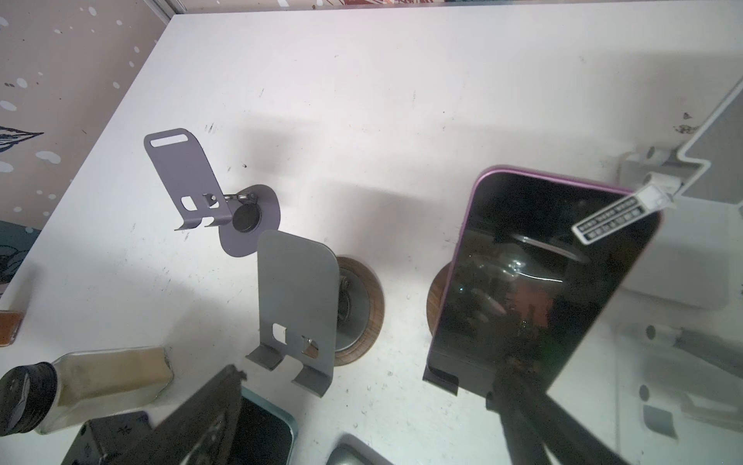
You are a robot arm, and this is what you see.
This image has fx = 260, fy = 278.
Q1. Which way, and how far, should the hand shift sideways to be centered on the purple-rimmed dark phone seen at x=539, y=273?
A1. right by 83 mm

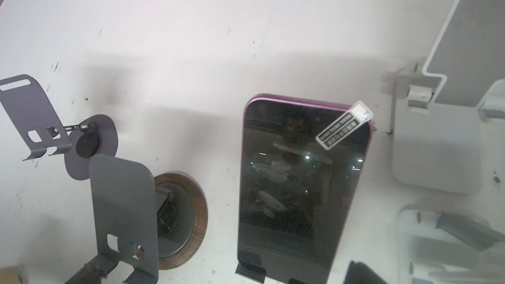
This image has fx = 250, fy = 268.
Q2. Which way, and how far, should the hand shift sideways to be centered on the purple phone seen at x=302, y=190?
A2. right by 51 mm

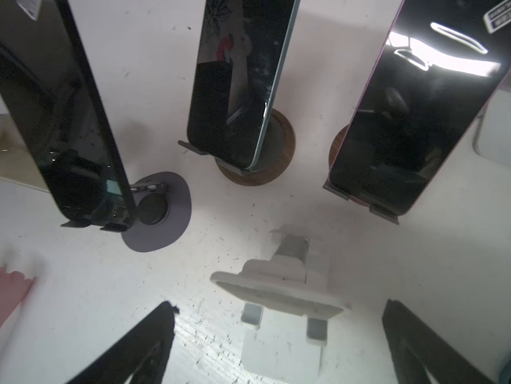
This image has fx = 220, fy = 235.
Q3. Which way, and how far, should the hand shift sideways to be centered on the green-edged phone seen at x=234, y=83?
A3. left by 33 mm

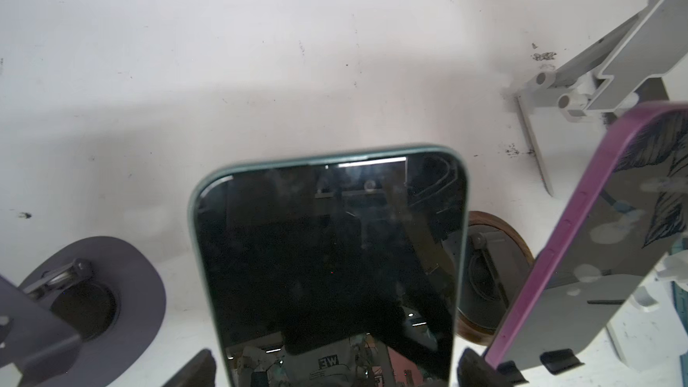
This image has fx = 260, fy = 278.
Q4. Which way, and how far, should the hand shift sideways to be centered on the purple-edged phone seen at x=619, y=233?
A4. right by 121 mm

